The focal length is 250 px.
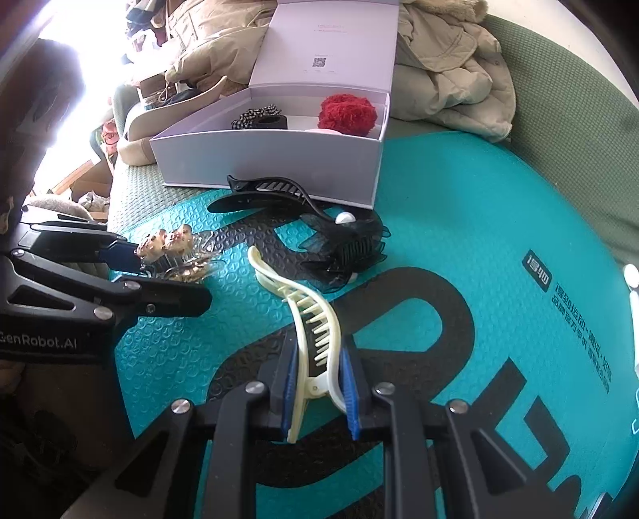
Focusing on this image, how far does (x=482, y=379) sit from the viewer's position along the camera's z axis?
11.3 centimetres

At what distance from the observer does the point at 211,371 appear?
4.63 inches

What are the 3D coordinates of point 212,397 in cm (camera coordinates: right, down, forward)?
(-5.5, 6.4, 10.9)

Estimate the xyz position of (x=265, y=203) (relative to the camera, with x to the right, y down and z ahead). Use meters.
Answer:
(-0.041, -0.057, 0.184)

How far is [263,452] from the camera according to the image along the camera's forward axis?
3.72 inches

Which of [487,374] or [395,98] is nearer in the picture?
[487,374]

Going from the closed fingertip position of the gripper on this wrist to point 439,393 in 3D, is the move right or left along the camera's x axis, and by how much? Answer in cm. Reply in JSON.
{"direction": "right", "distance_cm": 6.6}

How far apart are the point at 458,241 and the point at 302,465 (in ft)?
0.624

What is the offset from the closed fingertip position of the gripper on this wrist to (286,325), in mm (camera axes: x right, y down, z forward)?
(-19, -8, 6)

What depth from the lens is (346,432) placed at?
10.2 cm

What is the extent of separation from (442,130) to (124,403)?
52.8 centimetres

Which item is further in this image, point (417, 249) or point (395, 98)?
point (395, 98)

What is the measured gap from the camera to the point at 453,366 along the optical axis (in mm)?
120

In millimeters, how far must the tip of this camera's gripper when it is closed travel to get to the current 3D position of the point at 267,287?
46

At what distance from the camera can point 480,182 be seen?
0.776 ft

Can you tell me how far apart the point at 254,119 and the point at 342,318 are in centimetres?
26.4

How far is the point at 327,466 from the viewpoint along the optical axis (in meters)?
0.091

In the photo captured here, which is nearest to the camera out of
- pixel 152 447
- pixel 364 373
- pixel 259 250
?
pixel 152 447

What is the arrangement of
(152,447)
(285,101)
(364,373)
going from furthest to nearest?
(285,101), (364,373), (152,447)

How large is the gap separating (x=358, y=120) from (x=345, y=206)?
0.383ft

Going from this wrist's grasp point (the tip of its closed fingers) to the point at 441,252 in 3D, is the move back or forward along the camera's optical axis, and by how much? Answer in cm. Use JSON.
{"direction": "forward", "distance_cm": 4.0}

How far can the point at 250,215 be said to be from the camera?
0.610ft

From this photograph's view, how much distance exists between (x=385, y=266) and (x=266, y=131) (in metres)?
0.129

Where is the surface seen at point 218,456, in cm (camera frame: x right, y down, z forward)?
(-2.5, 4.6, 4.6)

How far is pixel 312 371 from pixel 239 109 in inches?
14.53

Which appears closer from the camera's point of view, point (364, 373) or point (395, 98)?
point (364, 373)

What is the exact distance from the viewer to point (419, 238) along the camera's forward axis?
17.6 centimetres
